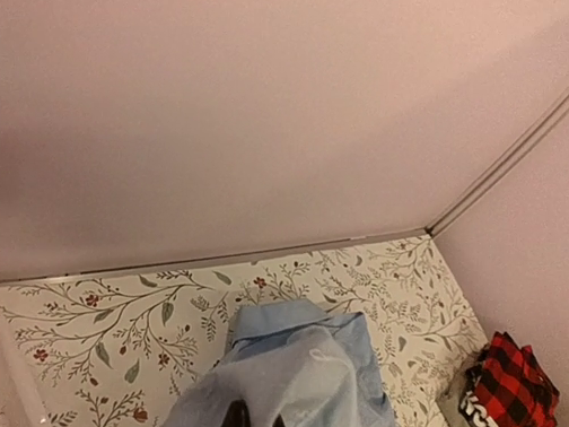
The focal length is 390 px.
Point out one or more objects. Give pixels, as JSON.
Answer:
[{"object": "cloth", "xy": [311, 394]}]

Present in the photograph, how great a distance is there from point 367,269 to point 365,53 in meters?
0.433

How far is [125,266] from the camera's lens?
0.456 meters

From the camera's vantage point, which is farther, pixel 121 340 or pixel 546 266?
pixel 546 266

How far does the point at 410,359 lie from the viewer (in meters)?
0.600

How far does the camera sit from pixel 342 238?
0.718 m

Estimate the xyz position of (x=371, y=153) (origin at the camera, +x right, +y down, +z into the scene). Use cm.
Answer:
(11.6, -7.9, 49.5)

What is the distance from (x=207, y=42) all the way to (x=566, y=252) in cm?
78.1

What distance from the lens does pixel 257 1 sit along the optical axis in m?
0.247

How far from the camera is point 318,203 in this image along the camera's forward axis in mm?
555

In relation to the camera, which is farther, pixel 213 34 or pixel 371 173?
pixel 371 173

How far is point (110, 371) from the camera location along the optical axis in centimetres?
37.0

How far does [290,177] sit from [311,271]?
0.675 ft

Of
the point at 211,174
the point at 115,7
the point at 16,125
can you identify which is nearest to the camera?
the point at 115,7

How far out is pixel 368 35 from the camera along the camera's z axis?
12.50 inches

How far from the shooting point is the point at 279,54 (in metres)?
0.299

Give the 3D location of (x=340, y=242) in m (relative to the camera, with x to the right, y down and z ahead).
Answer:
(0.105, 0.054, 0.717)

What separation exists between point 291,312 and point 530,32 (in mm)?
498
